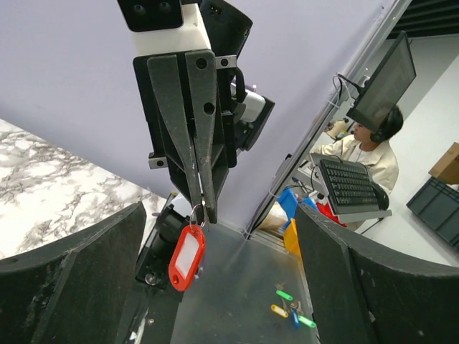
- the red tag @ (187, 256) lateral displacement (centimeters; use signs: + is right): -2.2
